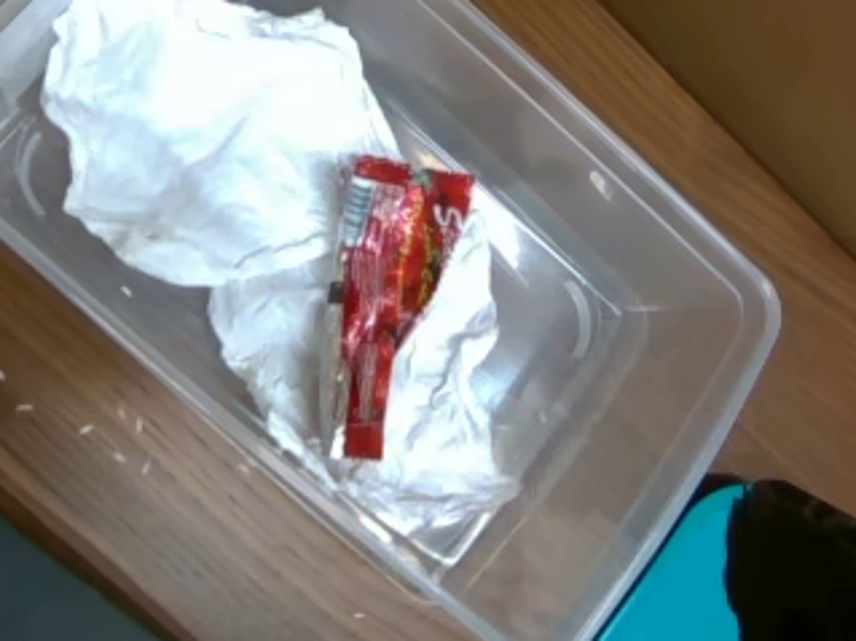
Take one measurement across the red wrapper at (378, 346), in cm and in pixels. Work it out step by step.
Real size ≈ 13.2 cm
Edge pixels: (358, 456), (413, 169)
Size in pixels = √((413 - 358)² + (456 - 169)²) = 292 px
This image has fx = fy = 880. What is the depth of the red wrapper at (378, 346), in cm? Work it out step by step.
Depth = focal length × real size / size in pixels = 880 × 13.2 / 292 = 39.8 cm
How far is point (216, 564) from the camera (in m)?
0.396
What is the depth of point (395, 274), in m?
0.394
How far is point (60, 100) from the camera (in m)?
0.377
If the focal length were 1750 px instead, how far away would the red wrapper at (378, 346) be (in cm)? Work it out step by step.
Depth = focal length × real size / size in pixels = 1750 × 13.2 / 292 = 79.1 cm
